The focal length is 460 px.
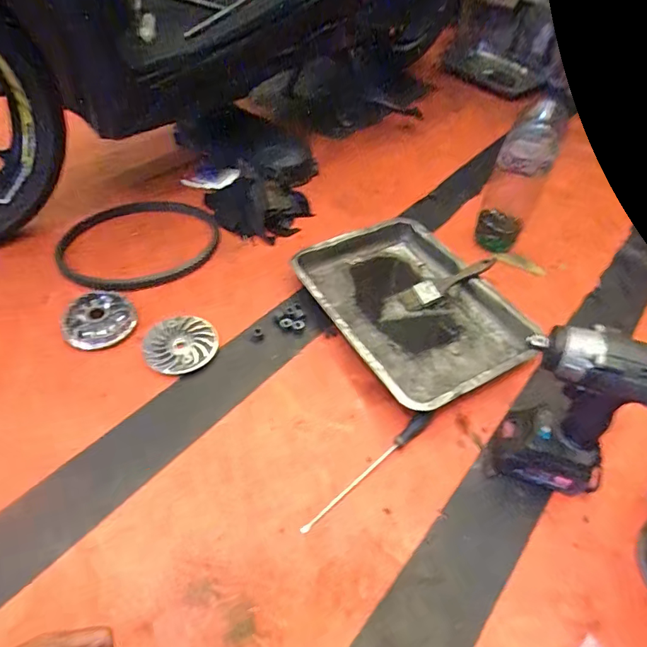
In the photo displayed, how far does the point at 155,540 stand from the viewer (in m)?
0.542

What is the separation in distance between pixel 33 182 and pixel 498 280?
2.932 ft

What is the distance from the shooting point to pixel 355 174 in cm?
107.2

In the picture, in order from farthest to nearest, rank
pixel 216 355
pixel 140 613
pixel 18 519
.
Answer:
pixel 216 355 → pixel 18 519 → pixel 140 613

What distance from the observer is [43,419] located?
656mm

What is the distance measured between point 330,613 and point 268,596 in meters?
0.071

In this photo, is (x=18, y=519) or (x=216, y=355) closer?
(x=18, y=519)

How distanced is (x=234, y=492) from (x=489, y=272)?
632mm

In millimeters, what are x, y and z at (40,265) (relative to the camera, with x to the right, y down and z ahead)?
(-508, -105, 817)

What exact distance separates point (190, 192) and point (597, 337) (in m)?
0.888

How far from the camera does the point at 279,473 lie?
0.614 meters

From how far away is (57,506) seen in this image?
0.592 m

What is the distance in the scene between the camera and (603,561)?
1.842 feet

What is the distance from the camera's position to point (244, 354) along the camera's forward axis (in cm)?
74.0

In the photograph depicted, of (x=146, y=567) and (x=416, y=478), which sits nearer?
(x=146, y=567)

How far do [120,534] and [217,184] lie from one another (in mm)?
739

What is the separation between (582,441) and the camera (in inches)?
21.97

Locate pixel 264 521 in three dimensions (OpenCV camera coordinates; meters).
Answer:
(-0.074, 0.248, 0.570)

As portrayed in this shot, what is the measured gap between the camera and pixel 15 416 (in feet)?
2.169

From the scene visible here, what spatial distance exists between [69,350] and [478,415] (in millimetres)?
644

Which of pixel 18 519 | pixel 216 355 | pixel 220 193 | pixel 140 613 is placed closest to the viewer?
pixel 140 613

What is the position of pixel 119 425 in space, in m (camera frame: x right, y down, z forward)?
(-0.289, 0.145, 0.646)

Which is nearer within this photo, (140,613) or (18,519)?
(140,613)
